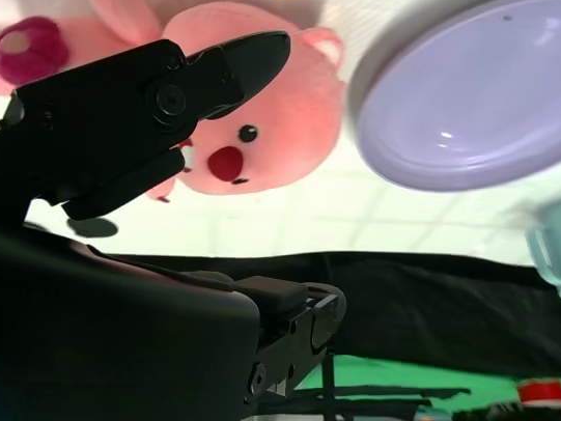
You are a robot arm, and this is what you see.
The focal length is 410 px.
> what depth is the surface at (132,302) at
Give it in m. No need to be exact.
0.06
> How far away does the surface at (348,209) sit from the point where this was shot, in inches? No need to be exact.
19
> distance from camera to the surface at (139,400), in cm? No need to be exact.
6
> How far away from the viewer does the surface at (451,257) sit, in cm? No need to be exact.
91
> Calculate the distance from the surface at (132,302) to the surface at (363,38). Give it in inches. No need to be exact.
10
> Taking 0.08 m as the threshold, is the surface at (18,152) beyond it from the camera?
nope
